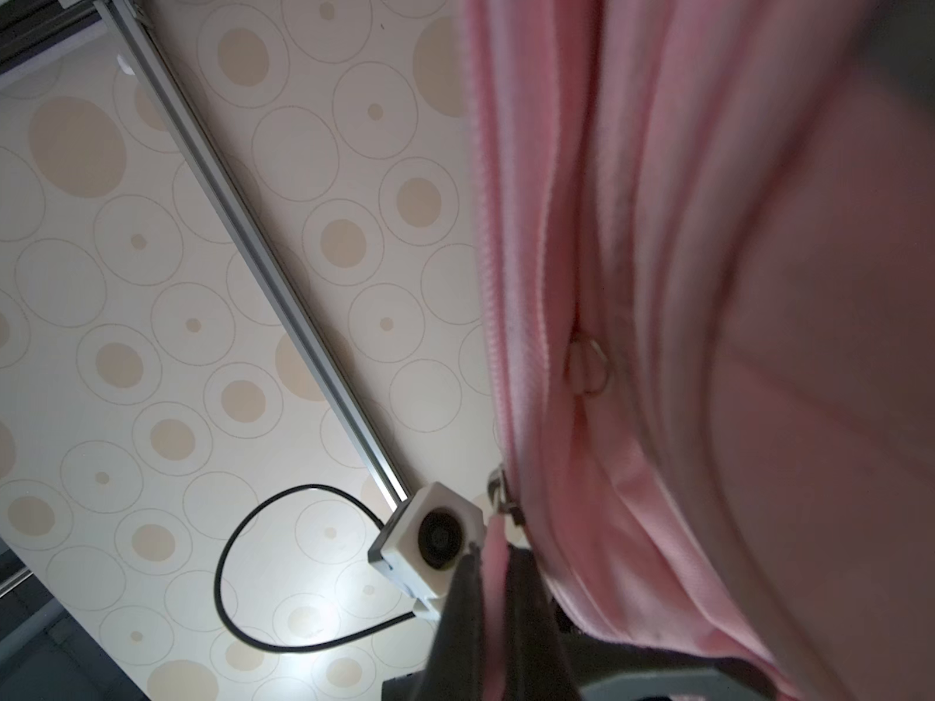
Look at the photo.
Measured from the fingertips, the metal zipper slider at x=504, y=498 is 3.0 centimeters away.
